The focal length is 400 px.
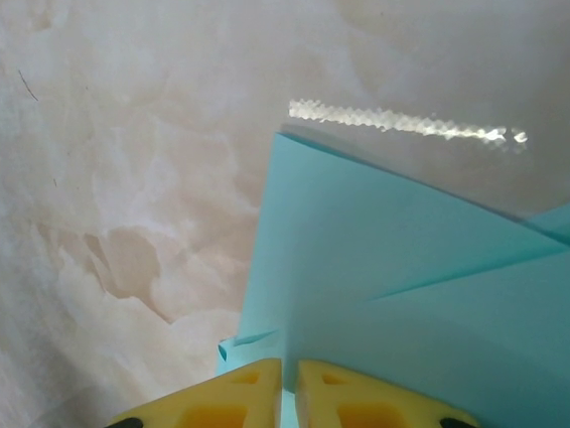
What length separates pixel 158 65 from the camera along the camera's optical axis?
0.094m

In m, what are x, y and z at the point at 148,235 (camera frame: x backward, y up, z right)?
(-0.112, -0.006, -0.039)

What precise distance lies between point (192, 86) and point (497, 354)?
0.080 meters

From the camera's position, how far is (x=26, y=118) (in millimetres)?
138

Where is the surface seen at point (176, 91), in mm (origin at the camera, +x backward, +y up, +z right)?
(-92, 28, -25)

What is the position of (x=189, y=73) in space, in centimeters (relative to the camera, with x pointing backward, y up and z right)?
(-8.9, 3.1, -2.1)

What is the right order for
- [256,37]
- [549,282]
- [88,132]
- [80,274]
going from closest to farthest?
[549,282], [256,37], [88,132], [80,274]

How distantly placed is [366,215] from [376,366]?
0.030 m

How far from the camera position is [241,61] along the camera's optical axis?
0.080 m

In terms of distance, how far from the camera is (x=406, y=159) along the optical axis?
0.065 metres

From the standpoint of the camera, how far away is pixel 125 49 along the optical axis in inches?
3.92

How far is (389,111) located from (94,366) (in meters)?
0.151

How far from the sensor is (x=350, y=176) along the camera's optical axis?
70 mm

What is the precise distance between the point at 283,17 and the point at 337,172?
0.097 ft

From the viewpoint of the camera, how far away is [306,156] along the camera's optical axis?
0.075 metres

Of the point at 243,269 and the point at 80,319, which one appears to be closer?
the point at 243,269

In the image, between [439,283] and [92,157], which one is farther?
[92,157]

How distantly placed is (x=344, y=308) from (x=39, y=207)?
0.420ft

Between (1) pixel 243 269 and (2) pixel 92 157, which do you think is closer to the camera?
(1) pixel 243 269

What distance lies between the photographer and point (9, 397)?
0.237 metres

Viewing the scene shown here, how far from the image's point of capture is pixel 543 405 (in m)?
0.060

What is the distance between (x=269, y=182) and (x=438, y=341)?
4.4cm

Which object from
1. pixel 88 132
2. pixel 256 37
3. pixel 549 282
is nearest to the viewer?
pixel 549 282
